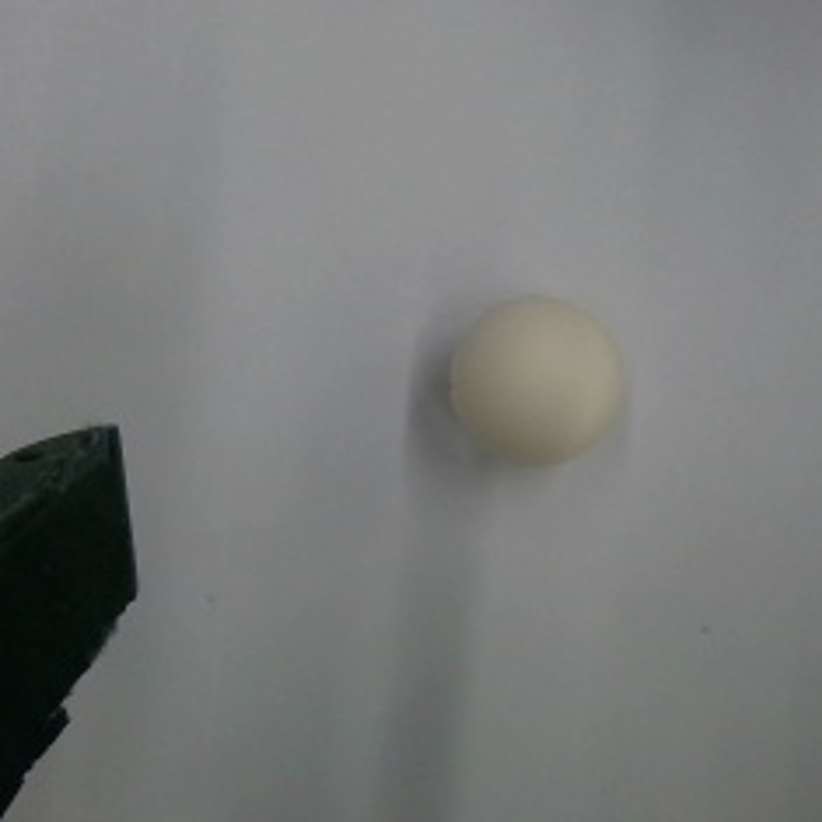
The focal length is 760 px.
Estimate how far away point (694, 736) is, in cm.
19.6
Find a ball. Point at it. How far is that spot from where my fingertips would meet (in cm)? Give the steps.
Where the fingertips would meet: pixel (498, 453), depth: about 11.4 cm
Ball: pixel (536, 383), depth: about 16.7 cm
Forward = object depth - fingertip depth = 16.7 - 11.4 = 5.3 cm
Right of the fingertips: about 1.3 cm
Down from the fingertips: about -1.2 cm
Distance = sqrt(forward^2 + right^2 + down^2) = sqrt(5.3^2 + 1.3^2 + (-1.2)^2) = 5.6 cm
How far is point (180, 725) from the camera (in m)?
0.194
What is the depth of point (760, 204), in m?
0.213
